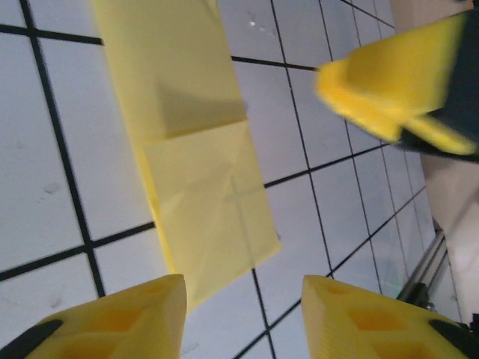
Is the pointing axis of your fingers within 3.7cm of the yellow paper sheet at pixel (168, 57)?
No.
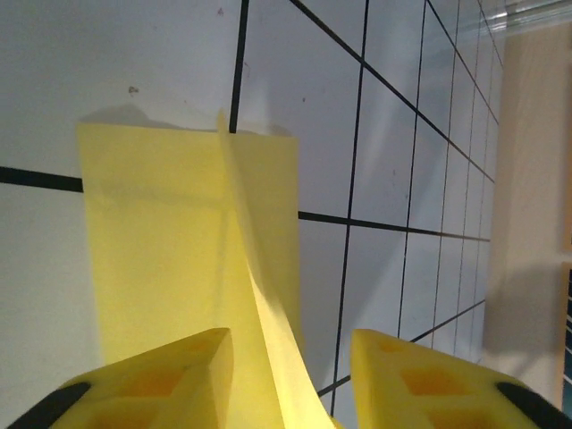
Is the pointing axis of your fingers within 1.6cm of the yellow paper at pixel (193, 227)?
No.
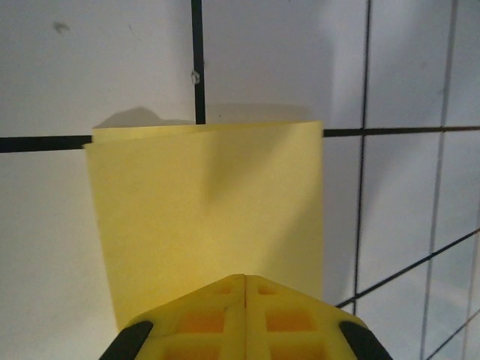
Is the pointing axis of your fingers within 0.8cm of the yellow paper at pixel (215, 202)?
No.
